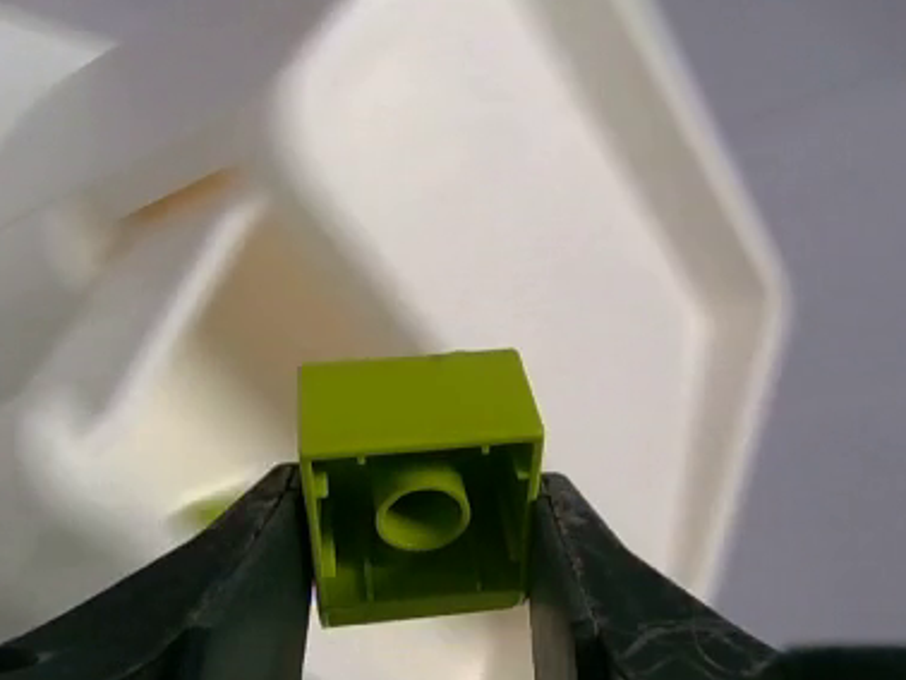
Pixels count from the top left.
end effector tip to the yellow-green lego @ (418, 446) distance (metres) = 0.03
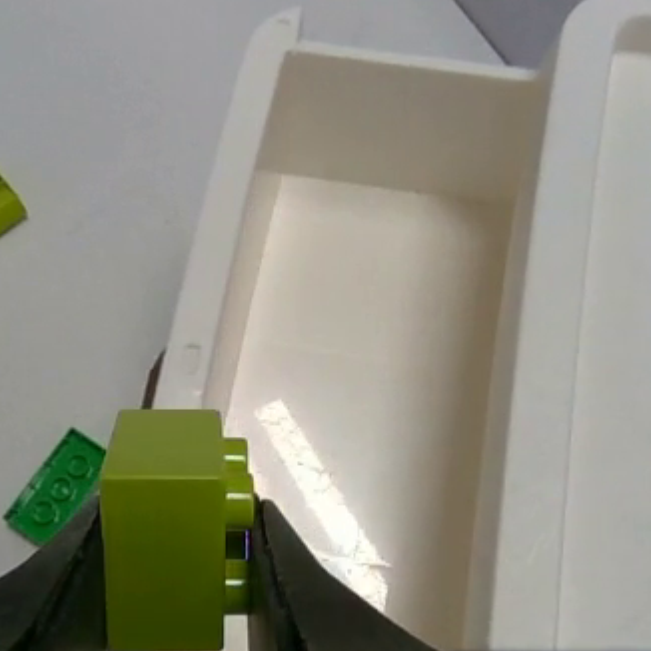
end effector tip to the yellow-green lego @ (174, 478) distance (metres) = 0.03
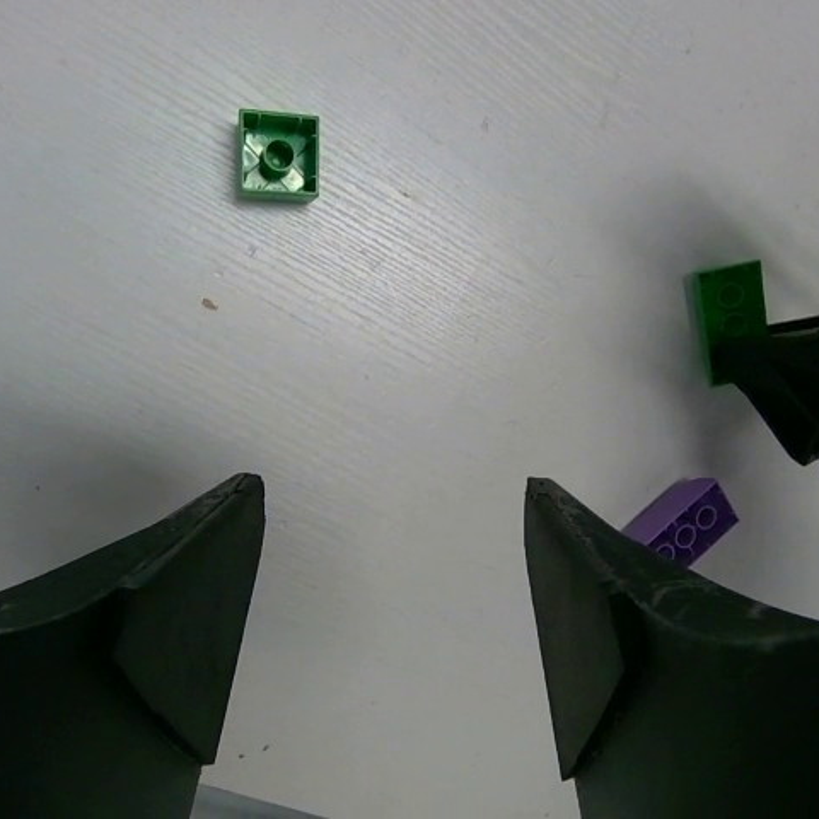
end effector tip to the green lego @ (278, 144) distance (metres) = 0.18
